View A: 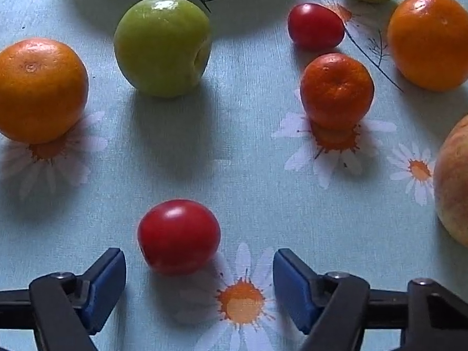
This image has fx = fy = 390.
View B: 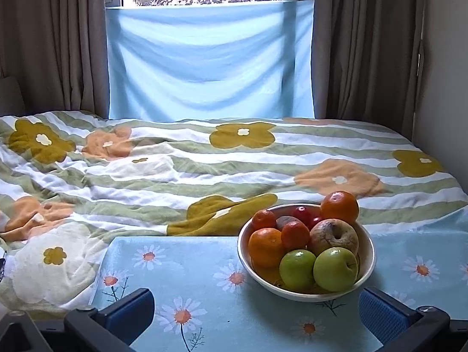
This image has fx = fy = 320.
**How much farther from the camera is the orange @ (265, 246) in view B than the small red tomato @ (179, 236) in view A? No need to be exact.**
28 centimeters

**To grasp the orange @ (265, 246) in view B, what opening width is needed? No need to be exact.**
5 centimeters

